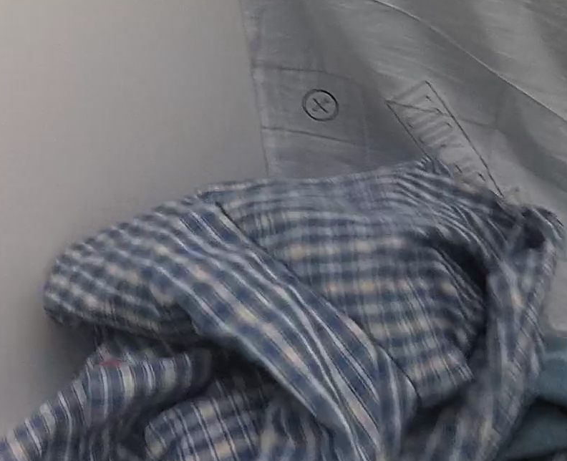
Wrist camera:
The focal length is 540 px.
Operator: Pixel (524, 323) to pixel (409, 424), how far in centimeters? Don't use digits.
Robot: Seven centimetres.
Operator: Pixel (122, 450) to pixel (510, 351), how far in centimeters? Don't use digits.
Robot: Seventeen centimetres.
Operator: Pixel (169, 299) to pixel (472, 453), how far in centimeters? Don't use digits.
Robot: Fourteen centimetres.
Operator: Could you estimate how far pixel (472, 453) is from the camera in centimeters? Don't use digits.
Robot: Nineteen centimetres.
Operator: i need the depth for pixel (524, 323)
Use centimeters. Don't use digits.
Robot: Twenty-one centimetres.
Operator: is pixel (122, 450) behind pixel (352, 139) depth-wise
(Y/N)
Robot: N.
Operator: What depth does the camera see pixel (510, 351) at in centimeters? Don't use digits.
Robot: Twenty centimetres.
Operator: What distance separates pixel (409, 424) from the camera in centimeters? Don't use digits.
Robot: Twenty centimetres.
